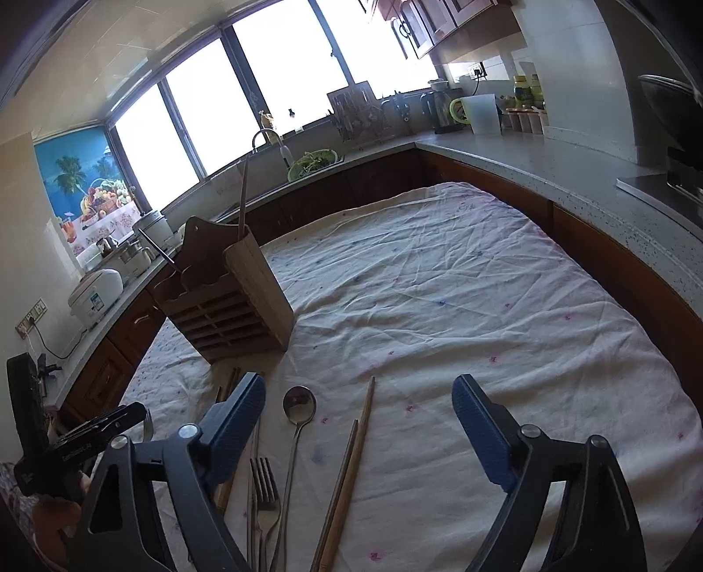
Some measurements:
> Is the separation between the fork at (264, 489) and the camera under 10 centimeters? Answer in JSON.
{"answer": false}
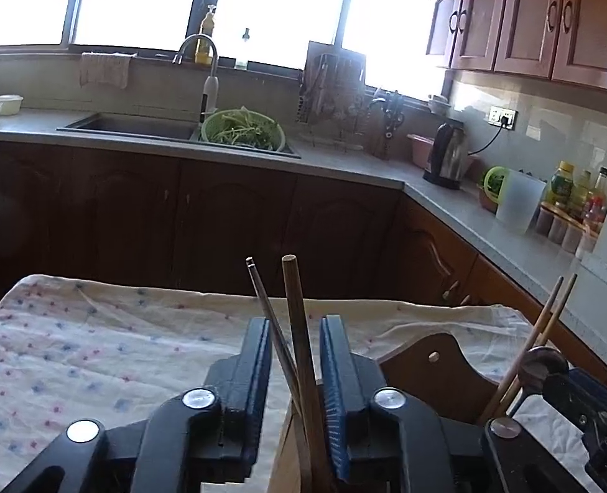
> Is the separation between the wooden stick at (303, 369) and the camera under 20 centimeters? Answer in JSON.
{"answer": true}
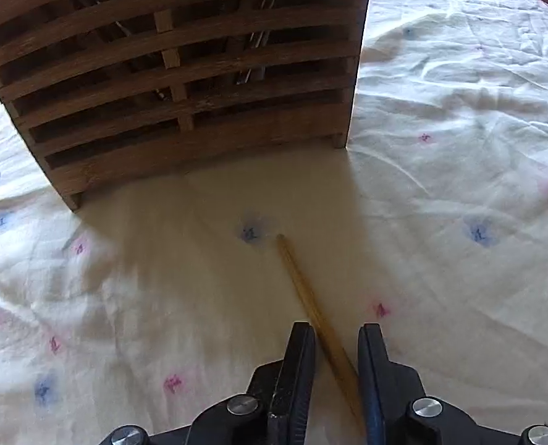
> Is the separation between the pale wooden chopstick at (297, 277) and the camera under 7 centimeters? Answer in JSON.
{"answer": false}
